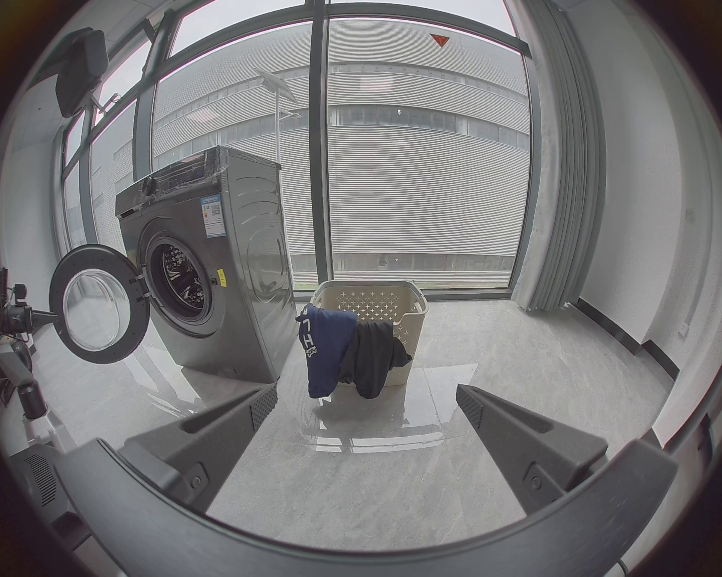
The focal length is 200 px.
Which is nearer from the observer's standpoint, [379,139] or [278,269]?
[278,269]

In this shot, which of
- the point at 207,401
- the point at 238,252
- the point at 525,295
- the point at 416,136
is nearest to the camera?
the point at 238,252

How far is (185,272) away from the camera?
74.8 cm

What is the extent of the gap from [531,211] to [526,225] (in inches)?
4.51

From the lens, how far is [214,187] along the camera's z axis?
0.388 m

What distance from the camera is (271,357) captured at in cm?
68.7

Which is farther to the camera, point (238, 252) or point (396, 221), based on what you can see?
point (396, 221)

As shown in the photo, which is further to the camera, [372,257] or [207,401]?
[372,257]

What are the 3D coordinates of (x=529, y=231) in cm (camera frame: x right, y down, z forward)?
(124.8, -41.9, 114.1)

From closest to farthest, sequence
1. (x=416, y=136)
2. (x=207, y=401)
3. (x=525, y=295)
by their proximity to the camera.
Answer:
(x=207, y=401), (x=416, y=136), (x=525, y=295)

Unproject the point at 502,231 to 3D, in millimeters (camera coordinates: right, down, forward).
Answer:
(1047, -421, 1221)

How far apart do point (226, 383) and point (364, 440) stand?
0.621 m

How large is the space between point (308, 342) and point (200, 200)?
0.505 m

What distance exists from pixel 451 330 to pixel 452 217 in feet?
2.418

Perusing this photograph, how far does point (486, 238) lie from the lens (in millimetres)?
1248

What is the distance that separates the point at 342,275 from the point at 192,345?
978 mm

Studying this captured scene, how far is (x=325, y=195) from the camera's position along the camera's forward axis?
3.424 feet

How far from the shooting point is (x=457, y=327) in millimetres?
1064

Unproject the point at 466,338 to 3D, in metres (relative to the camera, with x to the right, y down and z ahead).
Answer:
(0.571, 0.274, 0.968)

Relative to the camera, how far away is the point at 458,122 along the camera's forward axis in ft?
2.994

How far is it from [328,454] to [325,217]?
3.624 ft

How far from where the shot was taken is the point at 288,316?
88.2cm

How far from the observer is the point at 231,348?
2.034ft
